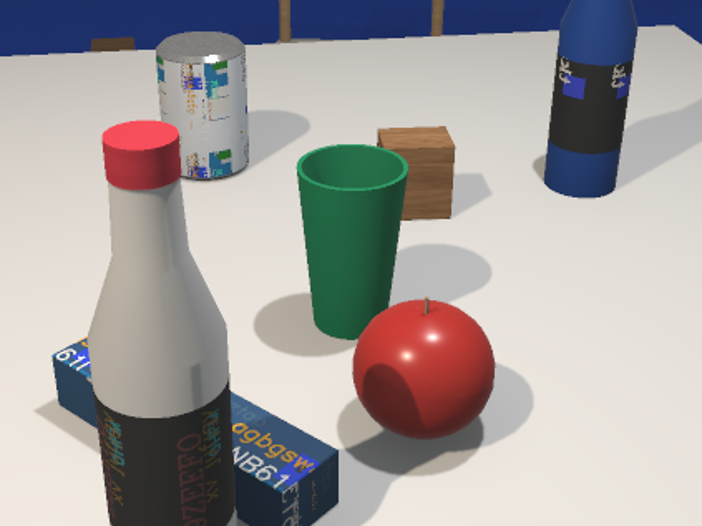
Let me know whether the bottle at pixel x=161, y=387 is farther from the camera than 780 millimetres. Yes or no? no
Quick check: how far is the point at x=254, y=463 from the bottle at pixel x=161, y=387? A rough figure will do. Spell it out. one hundred seventeen millimetres
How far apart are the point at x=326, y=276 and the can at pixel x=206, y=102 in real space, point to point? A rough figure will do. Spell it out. two hundred fifty-eight millimetres
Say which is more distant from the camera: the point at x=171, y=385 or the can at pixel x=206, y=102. the can at pixel x=206, y=102
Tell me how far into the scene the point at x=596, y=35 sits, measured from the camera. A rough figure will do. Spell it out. eight hundred thirty-eight millimetres
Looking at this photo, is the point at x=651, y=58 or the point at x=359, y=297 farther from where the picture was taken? the point at x=651, y=58
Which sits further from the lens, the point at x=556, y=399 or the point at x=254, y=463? the point at x=556, y=399
